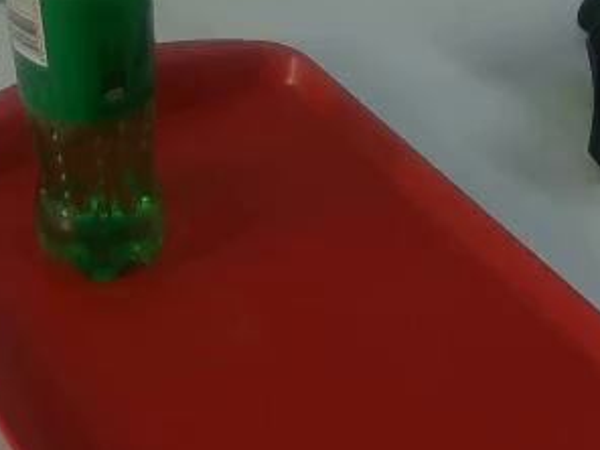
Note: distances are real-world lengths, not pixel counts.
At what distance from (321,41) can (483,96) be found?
4.08 inches

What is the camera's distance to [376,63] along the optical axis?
73.9 cm

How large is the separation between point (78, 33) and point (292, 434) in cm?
18.6

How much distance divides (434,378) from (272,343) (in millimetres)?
73

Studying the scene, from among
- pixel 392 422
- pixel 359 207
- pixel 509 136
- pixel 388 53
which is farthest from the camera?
pixel 388 53

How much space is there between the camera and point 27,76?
511 mm

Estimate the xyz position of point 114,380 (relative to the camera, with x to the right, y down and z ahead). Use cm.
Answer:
(-8.1, 6.8, 53.8)

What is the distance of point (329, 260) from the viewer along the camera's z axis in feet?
1.983

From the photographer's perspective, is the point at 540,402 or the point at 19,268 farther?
the point at 19,268

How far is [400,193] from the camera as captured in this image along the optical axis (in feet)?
2.114

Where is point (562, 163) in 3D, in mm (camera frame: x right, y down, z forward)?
(135, -31, 674)

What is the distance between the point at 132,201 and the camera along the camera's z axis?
0.565 meters

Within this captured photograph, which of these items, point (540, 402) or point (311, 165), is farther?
point (311, 165)

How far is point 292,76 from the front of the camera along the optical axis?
70.5 centimetres

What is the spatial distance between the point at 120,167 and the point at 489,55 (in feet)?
0.933

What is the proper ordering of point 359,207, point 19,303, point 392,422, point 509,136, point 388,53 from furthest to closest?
point 388,53 → point 509,136 → point 359,207 → point 19,303 → point 392,422

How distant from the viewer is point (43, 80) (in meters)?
0.505

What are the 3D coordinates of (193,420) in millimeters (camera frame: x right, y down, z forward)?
(-45, 83, 523)

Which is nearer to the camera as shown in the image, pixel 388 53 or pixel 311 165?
pixel 311 165

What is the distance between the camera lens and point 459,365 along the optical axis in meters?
0.557

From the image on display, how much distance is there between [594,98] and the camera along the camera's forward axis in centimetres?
65.4

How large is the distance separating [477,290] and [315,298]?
0.076 meters

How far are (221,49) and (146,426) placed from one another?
254 mm
